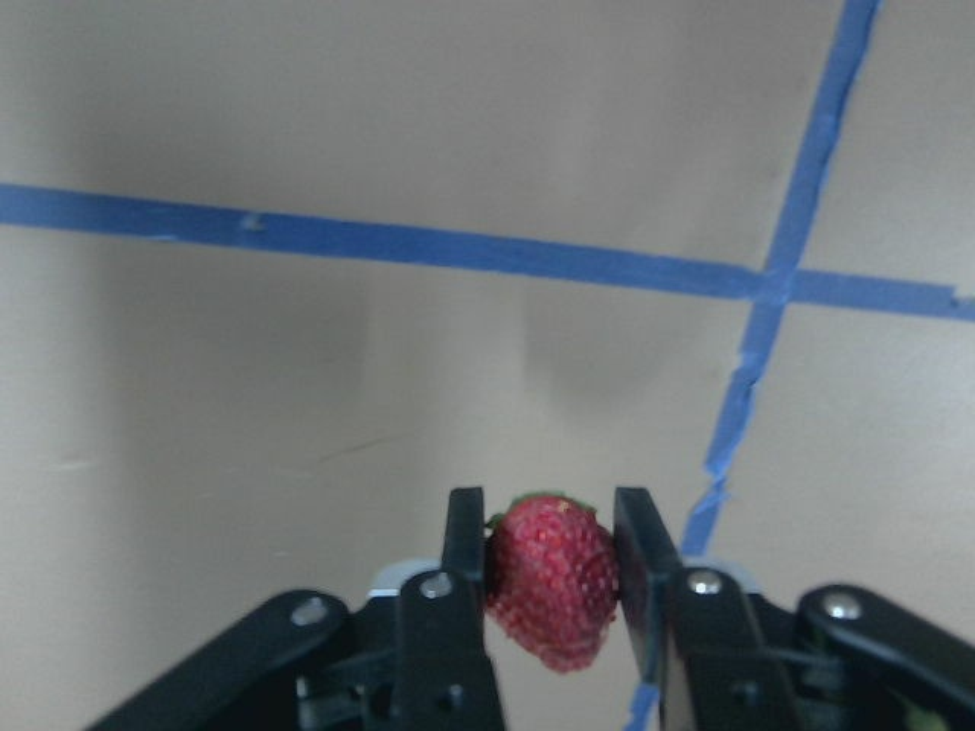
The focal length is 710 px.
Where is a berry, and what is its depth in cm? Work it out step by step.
Position in the image: (553, 574)
Opposite edges: (552, 494), (552, 669)
Apparent size = 669 - 494 = 175 px
Real size ≈ 3.4 cm
Distance from the camera = focal length × real size / apparent size = 710 × 3.4 / 175 = 13.8 cm
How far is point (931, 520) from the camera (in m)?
0.237
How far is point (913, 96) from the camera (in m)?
0.176
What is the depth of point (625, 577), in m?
0.142
